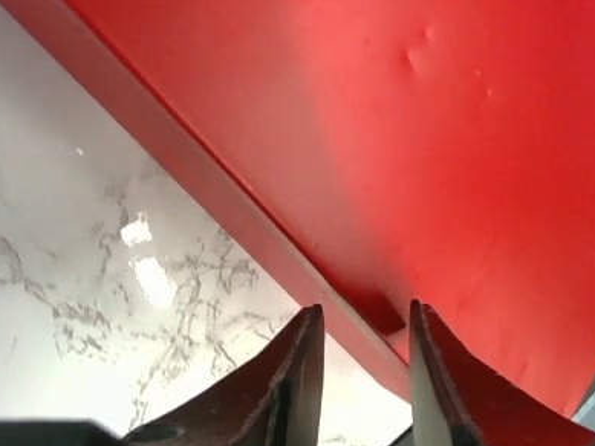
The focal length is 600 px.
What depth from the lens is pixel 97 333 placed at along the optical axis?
0.18 m

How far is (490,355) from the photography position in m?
0.17

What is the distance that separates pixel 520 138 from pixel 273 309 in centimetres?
10.6

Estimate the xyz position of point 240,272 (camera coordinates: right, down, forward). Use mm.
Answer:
(-19, 17, 206)

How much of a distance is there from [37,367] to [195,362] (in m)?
0.05

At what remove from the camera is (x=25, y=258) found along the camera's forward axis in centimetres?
16.4

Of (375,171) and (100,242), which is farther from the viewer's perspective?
(100,242)

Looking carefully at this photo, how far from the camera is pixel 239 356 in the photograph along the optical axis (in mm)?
215

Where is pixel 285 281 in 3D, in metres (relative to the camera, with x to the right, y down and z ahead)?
(-0.004, 0.019, 0.197)

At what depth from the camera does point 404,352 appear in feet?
0.50

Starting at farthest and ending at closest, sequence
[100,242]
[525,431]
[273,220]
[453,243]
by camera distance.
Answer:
[100,242]
[453,243]
[273,220]
[525,431]

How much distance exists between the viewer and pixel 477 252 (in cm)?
16.1

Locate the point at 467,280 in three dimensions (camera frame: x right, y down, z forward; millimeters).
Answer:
(47, 16, 161)

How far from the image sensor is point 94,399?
18.6cm

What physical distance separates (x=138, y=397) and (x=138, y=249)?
49 millimetres

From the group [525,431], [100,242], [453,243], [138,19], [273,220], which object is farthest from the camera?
[100,242]

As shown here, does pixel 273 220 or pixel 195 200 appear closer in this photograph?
pixel 273 220

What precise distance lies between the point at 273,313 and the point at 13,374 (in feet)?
0.28

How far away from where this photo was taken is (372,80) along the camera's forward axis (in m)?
0.13

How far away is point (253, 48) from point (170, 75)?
16 millimetres

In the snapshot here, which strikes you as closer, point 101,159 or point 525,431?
point 525,431

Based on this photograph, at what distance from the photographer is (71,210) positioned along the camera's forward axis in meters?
0.17

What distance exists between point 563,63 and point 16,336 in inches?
6.63
